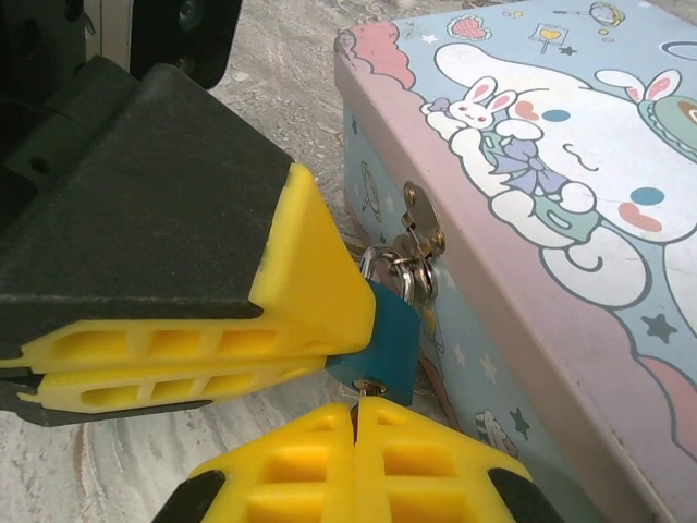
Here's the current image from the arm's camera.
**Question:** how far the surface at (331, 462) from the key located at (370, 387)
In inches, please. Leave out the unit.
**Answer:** 1.6

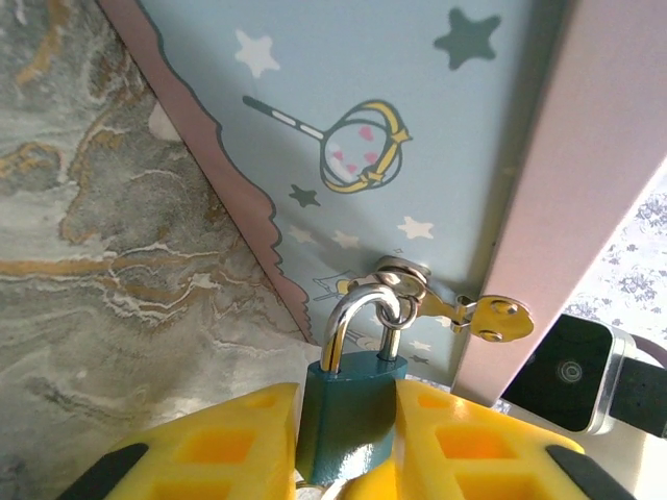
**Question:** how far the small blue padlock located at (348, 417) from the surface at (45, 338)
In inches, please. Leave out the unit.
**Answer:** 2.2

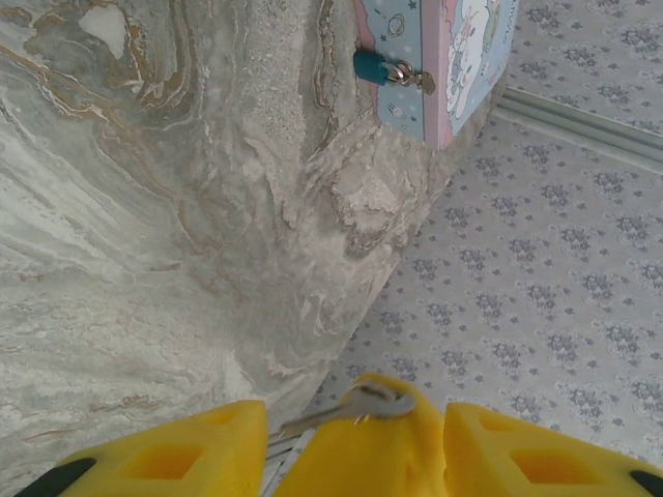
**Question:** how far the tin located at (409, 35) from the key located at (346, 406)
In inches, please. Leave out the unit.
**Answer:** 10.8

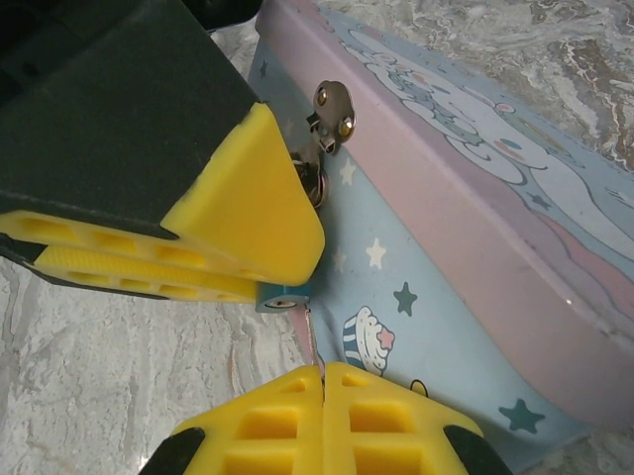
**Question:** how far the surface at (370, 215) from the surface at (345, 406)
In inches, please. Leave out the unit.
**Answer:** 1.8

